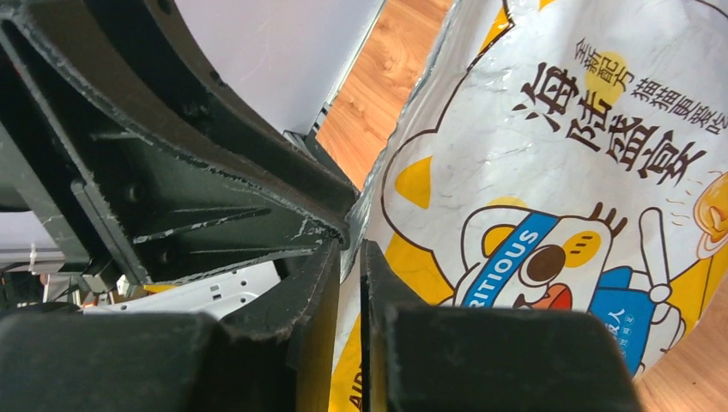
Relative to the camera, the point at <192, 28> sits at a depth of 19.5 inches.
The point at <324, 331> has a depth from the camera of 4.2 inches.
Depth comparison of the point at <612, 251> and the point at <412, 186>: the farther is the point at <612, 251>.
Of the point at <512, 255> and the point at <553, 89>, the more remote from the camera is the point at <512, 255>.
